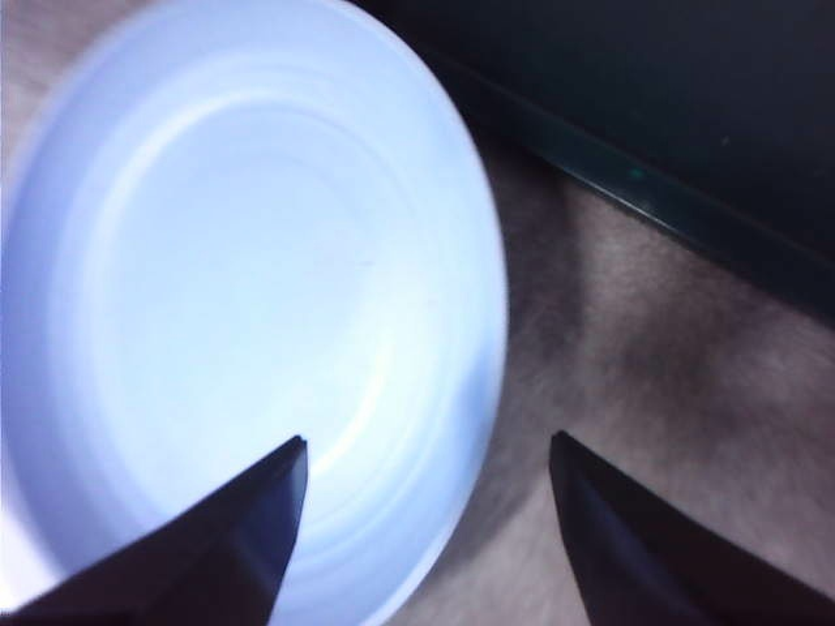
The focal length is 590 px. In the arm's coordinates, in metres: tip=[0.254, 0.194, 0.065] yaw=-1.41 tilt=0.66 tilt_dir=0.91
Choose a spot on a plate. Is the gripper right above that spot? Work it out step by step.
Plate: pixel (253, 241)
Spot straight below the gripper: (470, 441)
Offset right in the picture ≈ -0.083 m
Offset up in the picture ≈ 0.058 m
Picture right, in the arm's axes = (cos(yaw), sin(yaw)) = (cos(-1.41), sin(-1.41)) = (0.160, -0.987)
Picture up, in the arm's axes = (-sin(yaw), cos(yaw)) = (0.987, 0.160)
Move = offset right × picture right + offset up × picture up = -0.083 × (0.160, -0.987) + 0.058 × (0.987, 0.160) = (0.044, 0.091) m
Target = tip + move = (0.254, 0.194) + (0.044, 0.091) = (0.298, 0.285) m
Length of the move = √(0.044² + 0.091²) = 0.101 m
Lined up (within 0.02 m)? 0.101 ≥ 0.02, so no
